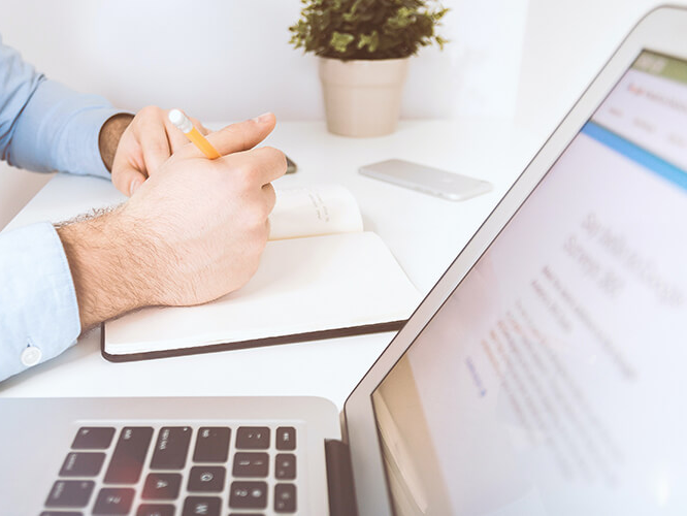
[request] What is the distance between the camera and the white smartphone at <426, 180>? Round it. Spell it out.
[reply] Seventy-two centimetres.
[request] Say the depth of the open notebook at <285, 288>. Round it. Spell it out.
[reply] Fifty-one centimetres.
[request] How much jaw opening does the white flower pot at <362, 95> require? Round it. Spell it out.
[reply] Nine centimetres.
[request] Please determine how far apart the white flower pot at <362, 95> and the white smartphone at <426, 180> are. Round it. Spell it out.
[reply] Nineteen centimetres.
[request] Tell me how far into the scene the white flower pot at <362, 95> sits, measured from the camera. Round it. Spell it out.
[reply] Eighty-six centimetres.
